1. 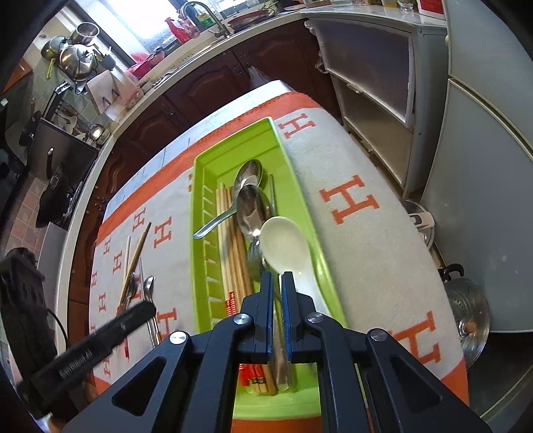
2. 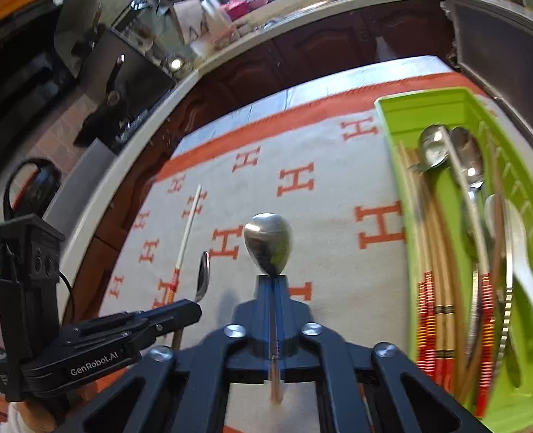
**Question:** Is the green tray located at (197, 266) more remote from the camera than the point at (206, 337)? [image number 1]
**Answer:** yep

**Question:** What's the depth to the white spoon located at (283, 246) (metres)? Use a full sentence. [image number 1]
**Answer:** From where the picture was taken, the white spoon located at (283, 246) is about 0.170 m away.

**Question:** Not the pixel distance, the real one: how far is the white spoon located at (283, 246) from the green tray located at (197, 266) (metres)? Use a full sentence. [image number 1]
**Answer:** Measured in 3D, the distance from the white spoon located at (283, 246) to the green tray located at (197, 266) is 0.078 m.

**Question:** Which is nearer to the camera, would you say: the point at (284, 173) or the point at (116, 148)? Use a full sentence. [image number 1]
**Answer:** Of the point at (116, 148) and the point at (284, 173), the one nearer the lens is the point at (284, 173).

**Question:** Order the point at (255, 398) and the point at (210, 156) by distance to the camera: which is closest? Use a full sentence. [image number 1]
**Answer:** Between the point at (255, 398) and the point at (210, 156), the one closer to the camera is the point at (255, 398).

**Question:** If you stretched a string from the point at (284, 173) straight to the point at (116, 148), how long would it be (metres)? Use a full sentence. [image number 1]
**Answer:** The estimated distance from the point at (116, 148) to the point at (284, 173) is 1.023 m.

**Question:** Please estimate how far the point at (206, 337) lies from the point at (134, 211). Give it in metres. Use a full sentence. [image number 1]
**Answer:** distance from the point at (206, 337) to the point at (134, 211) is roughly 0.418 m

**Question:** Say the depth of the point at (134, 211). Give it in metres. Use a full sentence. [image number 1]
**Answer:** Looking through the camera, the point at (134, 211) is about 0.372 m away.

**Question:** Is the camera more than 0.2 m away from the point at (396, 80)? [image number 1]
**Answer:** yep

